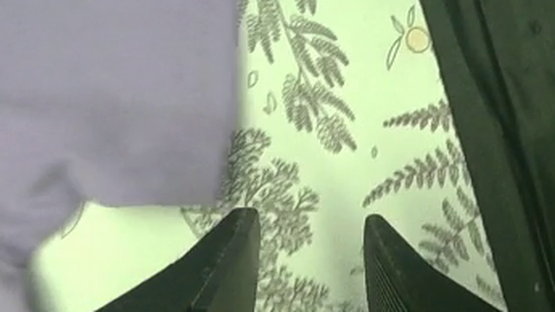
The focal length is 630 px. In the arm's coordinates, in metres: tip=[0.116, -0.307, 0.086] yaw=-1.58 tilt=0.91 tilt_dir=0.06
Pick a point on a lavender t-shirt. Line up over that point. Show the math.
Lavender t-shirt: at (23, 2)
Going straight down, the gripper lands at: (327, 208)
Offset right in the image ≈ -0.111 m
Offset up in the image ≈ 0.073 m
Image right, in the arm's axes = (cos(yaw), sin(yaw)) = (cos(-1.58), sin(-1.58)) = (-0.009, -1.000)
Image up, in the arm's axes = (-sin(yaw), cos(yaw)) = (1.000, -0.009)
Move = offset right × image right + offset up × image up = -0.111 × (-0.009, -1.000) + 0.073 × (1.000, -0.009) = (0.074, 0.110) m
Target = tip + move = (0.116, -0.307) + (0.074, 0.110) = (0.190, -0.197) m
Distance to move = √(0.074² + 0.110²) = 0.133 m
Lined up to begin with (within 0.02 m)? 0.133 ≥ 0.02, so no
